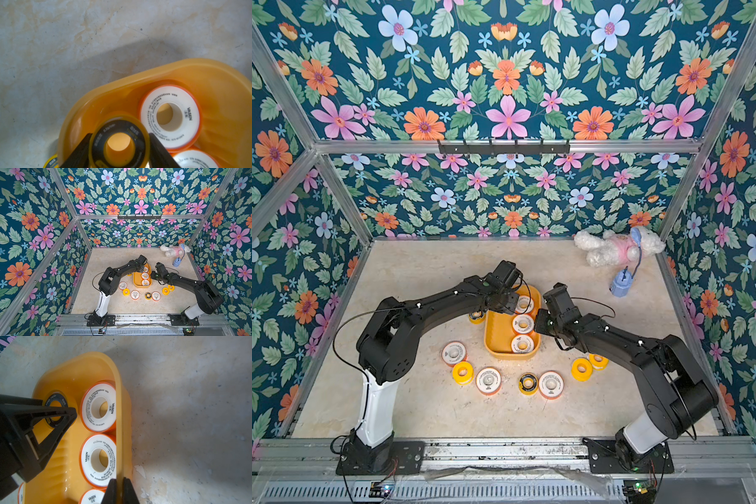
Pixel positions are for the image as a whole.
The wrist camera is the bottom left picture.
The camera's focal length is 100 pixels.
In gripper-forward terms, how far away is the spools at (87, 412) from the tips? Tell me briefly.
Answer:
About 73 millimetres along the axis.
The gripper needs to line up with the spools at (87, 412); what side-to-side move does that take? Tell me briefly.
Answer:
42 millimetres to the left, roughly.
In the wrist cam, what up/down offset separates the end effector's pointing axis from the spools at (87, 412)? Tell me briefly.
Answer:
Looks like 39 millimetres up.
